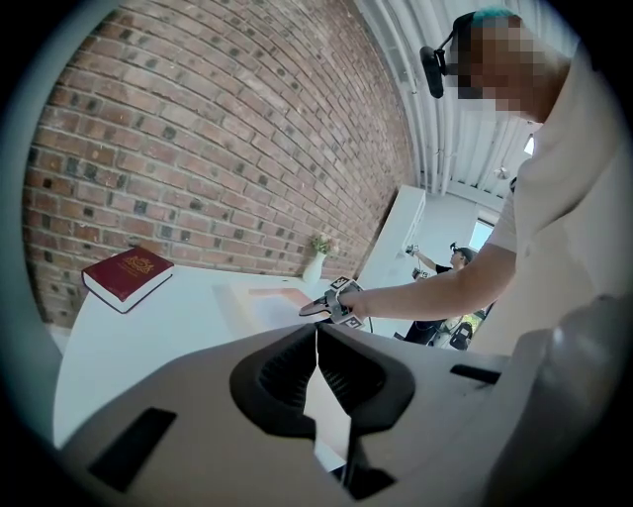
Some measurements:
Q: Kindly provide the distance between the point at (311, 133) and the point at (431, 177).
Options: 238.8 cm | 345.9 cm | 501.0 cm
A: 238.8 cm
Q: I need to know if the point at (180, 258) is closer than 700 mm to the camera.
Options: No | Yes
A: Yes
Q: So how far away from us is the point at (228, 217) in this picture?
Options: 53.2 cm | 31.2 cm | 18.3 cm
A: 53.2 cm
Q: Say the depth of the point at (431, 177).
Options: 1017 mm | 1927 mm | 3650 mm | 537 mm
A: 1927 mm
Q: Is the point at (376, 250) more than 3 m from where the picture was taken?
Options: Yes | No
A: No
